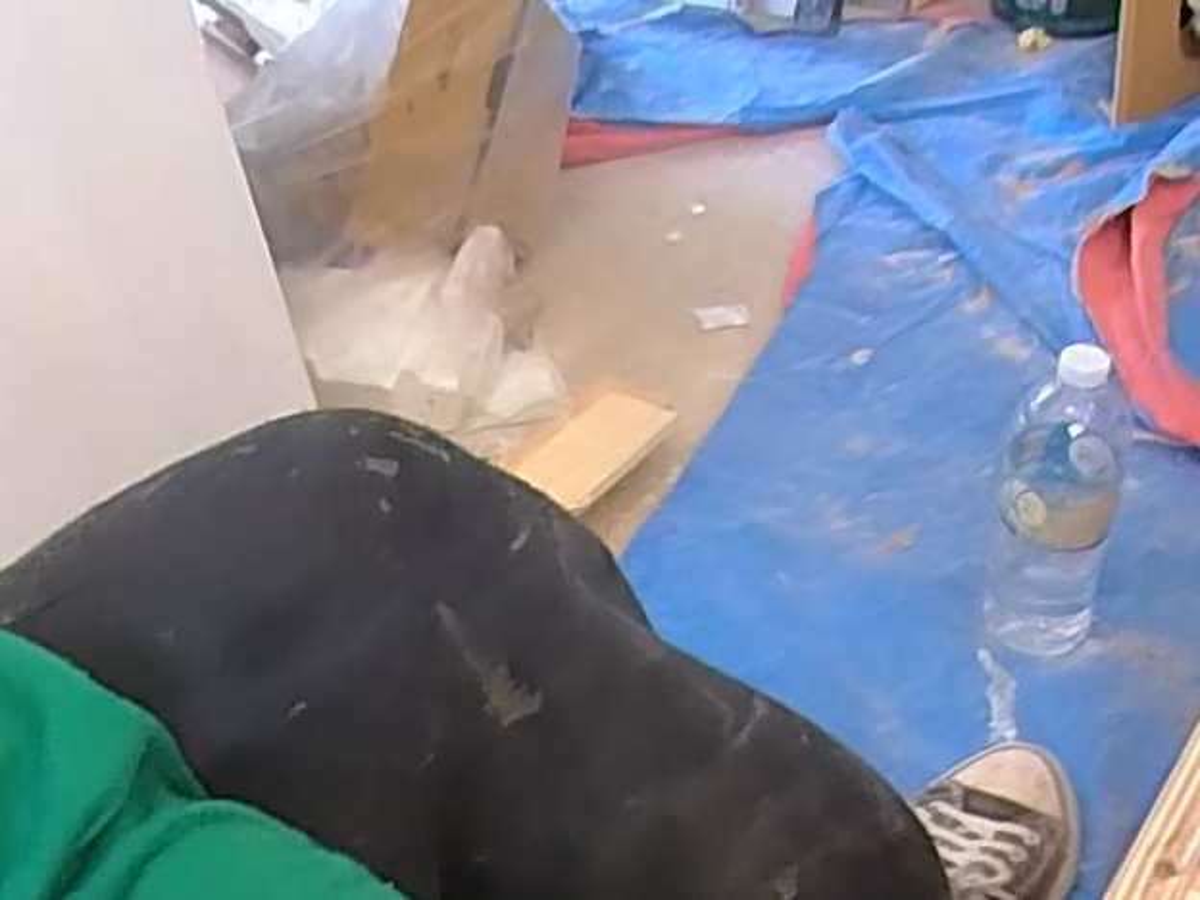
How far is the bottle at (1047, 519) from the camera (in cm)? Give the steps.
Endpoints: (1089, 343), (1026, 655)
Actual span ~ 22.6 cm
Span in pixels = sqrt((1089 - 1026)**2 + (655 - 343)**2) = 318 px
Focal length ~ 1170 px
Depth = focal length * actual span / span in pixels = 1170 * 22.6 / 318 = 83.2 cm
